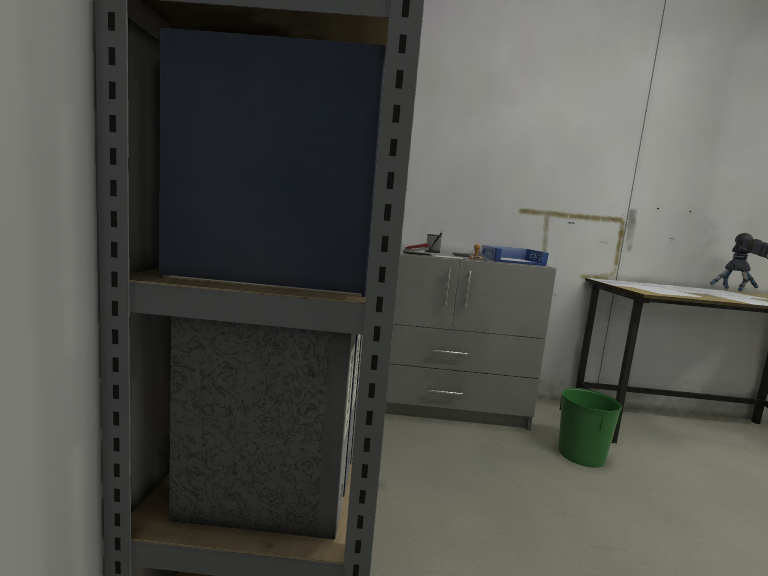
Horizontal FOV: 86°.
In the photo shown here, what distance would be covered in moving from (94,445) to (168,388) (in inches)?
6.96

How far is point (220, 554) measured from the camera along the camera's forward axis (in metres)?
0.579

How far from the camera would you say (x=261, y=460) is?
0.600 m

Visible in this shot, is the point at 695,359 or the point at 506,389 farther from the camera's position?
the point at 695,359

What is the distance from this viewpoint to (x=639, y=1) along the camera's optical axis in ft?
6.968

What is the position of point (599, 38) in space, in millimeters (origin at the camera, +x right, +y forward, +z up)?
(1136, 2158, 1315)

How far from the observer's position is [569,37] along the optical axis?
216.3 centimetres

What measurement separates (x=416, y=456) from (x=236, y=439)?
127.4cm

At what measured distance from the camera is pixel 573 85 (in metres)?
2.197

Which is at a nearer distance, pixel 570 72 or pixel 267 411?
pixel 267 411

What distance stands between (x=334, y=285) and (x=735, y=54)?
9.070ft

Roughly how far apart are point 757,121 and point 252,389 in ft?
9.507

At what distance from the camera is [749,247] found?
81.12 inches

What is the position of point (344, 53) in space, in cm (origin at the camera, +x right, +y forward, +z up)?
(-4.9, 51.0, 29.2)

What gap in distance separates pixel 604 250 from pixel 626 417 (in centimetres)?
94.8

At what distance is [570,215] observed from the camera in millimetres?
2298

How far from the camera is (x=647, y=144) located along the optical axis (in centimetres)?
222.6

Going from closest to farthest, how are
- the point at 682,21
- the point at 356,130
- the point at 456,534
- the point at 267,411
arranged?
the point at 356,130, the point at 267,411, the point at 456,534, the point at 682,21

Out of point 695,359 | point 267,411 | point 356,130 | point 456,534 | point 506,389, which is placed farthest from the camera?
point 695,359

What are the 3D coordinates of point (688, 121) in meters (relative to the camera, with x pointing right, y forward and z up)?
(1.637, 2.200, 0.895)

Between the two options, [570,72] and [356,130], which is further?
[570,72]

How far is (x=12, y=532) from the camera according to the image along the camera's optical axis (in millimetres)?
436

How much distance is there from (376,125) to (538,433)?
6.310 feet
